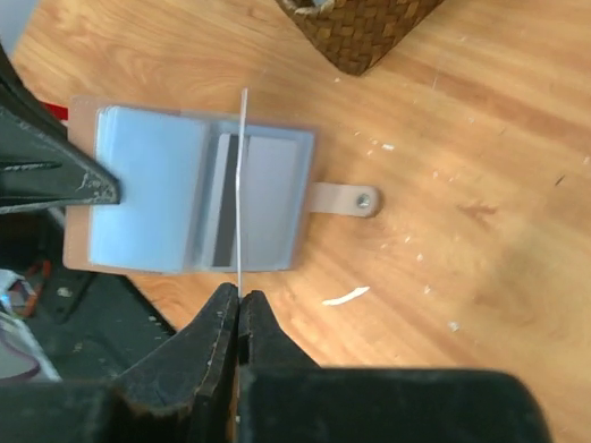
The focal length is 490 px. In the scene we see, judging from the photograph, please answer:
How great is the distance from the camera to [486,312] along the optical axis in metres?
0.292

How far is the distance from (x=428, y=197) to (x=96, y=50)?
0.400m

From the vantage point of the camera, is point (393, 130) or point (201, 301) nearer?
point (393, 130)

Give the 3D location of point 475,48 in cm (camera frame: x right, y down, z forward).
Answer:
(11.6, -11.2, 32.6)

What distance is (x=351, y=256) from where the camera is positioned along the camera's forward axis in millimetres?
338

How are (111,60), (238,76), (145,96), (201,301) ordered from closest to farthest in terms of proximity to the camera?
(201,301)
(238,76)
(145,96)
(111,60)

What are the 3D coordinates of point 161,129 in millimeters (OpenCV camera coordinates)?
(-74, -51, 265)

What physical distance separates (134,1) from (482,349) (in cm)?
46.6

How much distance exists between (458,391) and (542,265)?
281mm

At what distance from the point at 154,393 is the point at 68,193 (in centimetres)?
22.1

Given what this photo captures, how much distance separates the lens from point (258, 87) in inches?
15.93

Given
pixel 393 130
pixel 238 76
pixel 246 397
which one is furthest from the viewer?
pixel 238 76

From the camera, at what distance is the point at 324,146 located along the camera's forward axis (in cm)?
36.4

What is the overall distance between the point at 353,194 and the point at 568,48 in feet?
0.498

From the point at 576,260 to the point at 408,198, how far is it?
101 mm

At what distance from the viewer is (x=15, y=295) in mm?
501

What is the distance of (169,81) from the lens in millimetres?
457

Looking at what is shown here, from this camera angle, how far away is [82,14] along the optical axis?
547 millimetres

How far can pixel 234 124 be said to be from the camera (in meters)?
0.280

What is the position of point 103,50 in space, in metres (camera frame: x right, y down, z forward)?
(-0.207, -0.185, 0.516)

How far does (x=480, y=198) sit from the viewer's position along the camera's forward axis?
1.005ft

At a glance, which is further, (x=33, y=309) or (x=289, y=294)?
(x=33, y=309)

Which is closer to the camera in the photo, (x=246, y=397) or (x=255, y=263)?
(x=246, y=397)
